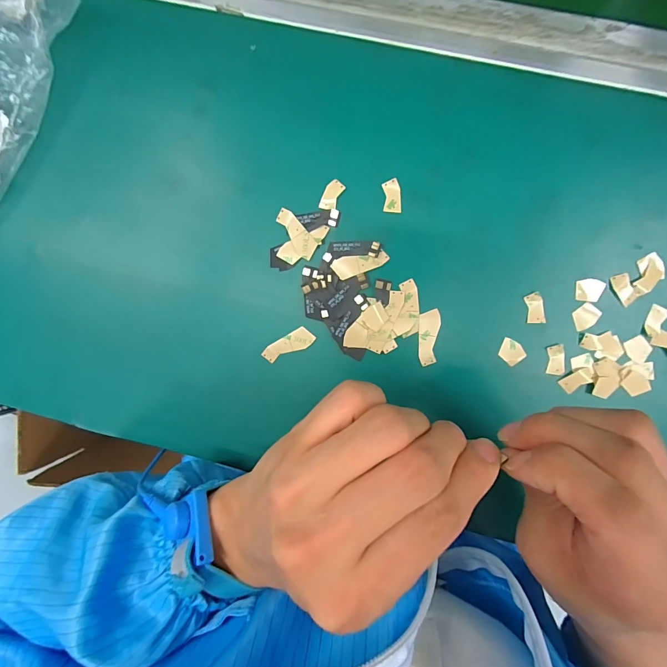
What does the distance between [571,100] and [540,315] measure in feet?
0.44

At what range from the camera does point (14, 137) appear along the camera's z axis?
24.8 centimetres

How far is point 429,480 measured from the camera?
0.387ft

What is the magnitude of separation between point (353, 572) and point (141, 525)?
0.427ft

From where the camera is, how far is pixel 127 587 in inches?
6.91

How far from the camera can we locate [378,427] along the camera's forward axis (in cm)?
12.3

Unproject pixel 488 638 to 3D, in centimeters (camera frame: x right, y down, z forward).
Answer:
(7.8, 15.3, 18.3)

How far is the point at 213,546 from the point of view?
0.17 meters

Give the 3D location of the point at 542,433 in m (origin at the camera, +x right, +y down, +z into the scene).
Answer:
(0.082, 0.039, 0.143)

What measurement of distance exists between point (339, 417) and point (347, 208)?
15.8 cm

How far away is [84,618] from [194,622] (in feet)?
0.15

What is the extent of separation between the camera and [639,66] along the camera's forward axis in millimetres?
223

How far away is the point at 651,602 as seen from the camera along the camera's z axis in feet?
0.40

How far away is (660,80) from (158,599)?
40.3 cm

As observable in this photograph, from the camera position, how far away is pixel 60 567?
17.6cm

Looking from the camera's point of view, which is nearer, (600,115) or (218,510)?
(218,510)

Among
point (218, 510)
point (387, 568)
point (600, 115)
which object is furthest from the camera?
point (600, 115)

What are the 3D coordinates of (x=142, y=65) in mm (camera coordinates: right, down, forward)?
(-137, -192, 260)

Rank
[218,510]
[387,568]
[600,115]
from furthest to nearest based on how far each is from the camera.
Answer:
[600,115]
[218,510]
[387,568]

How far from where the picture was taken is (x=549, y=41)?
0.23m

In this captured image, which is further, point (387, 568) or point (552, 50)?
point (552, 50)

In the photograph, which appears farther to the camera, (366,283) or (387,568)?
(366,283)

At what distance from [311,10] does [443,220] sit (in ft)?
0.53
